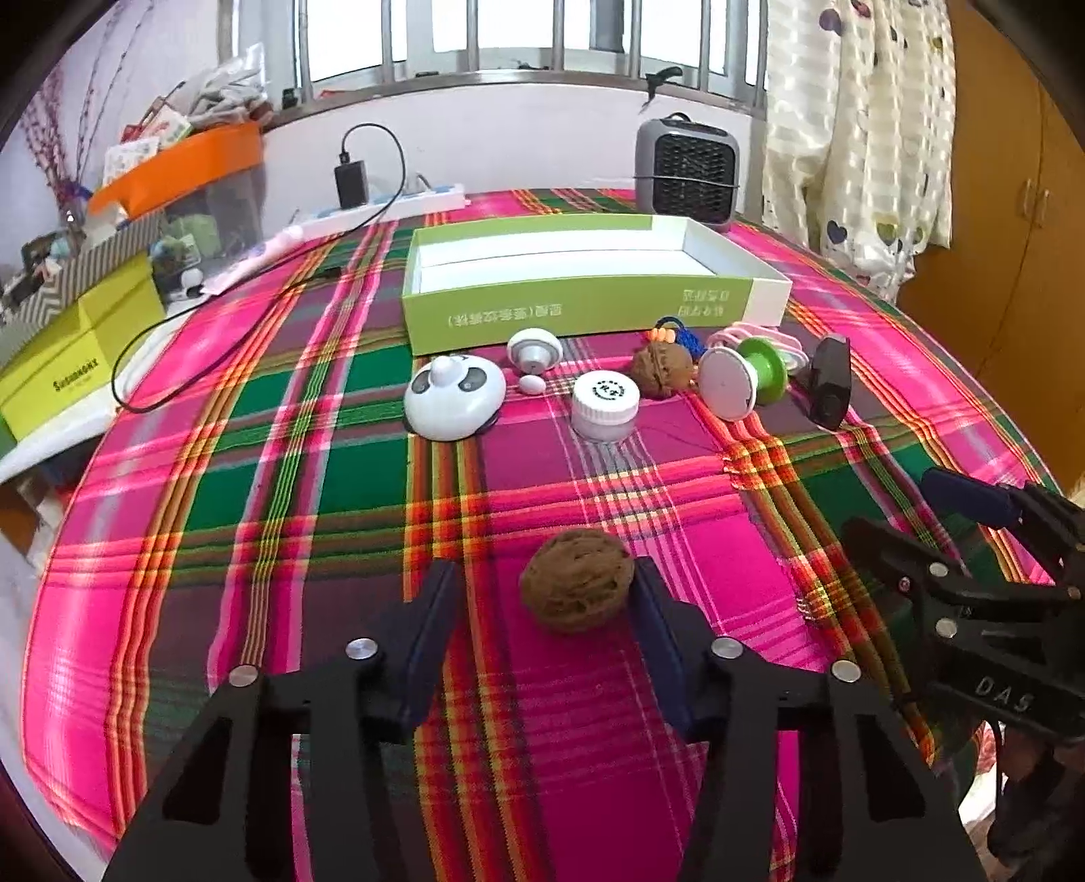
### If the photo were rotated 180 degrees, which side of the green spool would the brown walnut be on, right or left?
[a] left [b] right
b

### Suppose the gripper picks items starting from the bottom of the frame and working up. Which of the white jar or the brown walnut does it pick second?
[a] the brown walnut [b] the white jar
b

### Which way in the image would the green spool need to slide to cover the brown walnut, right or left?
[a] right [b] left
b

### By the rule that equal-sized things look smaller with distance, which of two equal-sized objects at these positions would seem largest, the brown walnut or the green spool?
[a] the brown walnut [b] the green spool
a

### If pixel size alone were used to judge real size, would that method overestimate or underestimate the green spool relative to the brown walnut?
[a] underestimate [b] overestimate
a

